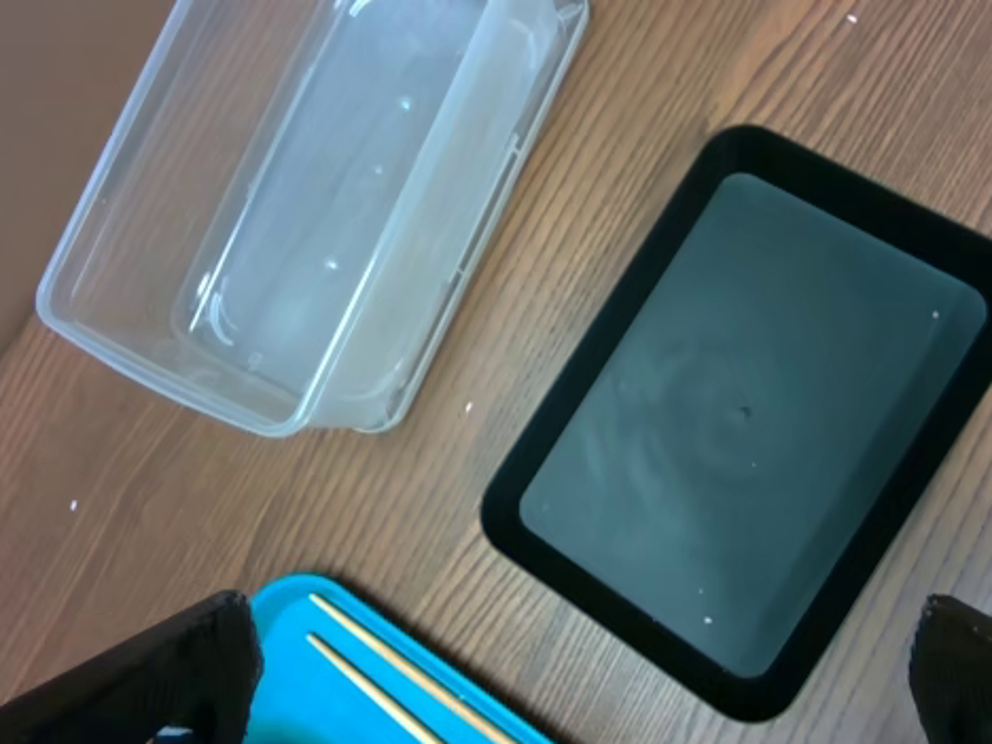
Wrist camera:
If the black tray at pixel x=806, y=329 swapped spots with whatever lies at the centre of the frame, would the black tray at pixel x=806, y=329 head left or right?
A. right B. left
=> B
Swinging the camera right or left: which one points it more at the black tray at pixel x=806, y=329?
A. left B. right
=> B
